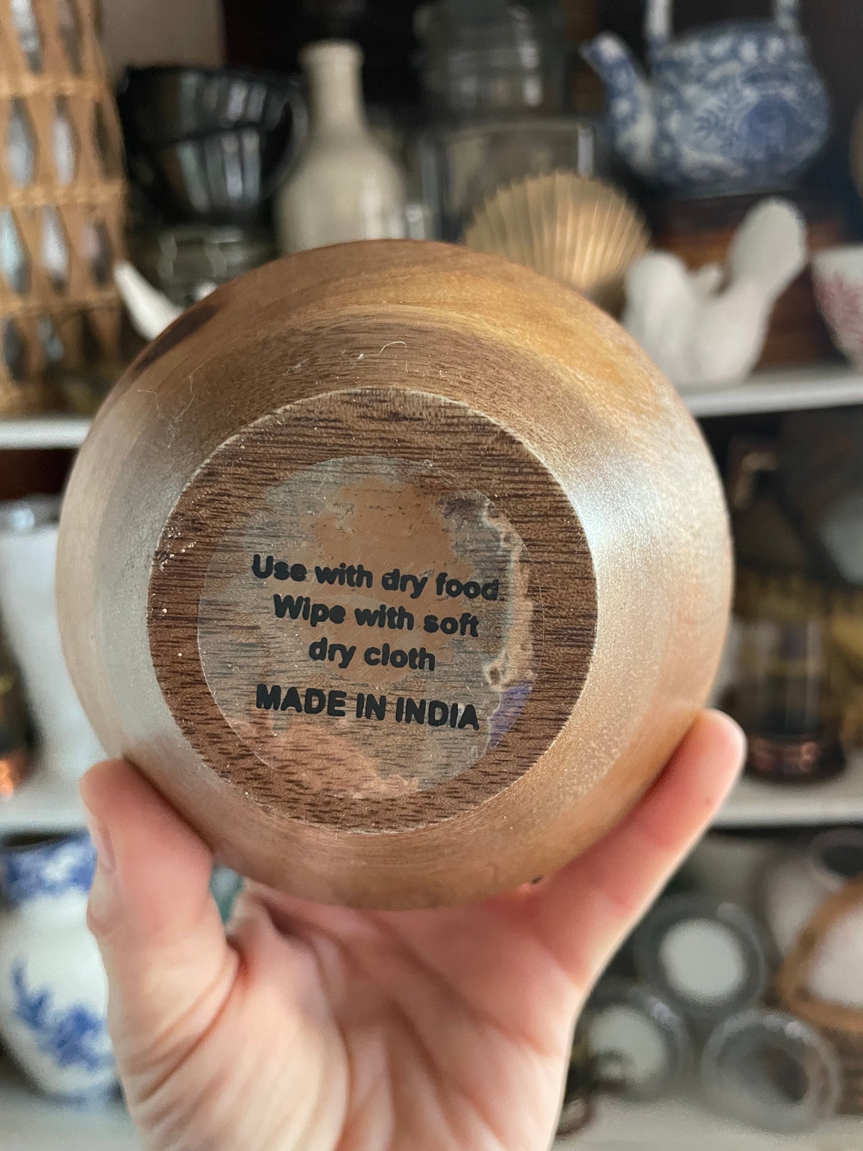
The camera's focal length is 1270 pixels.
What is the true length of the scallop shell ornament at (565, 232), not its size in pixels? No need to be exact. 12 cm.
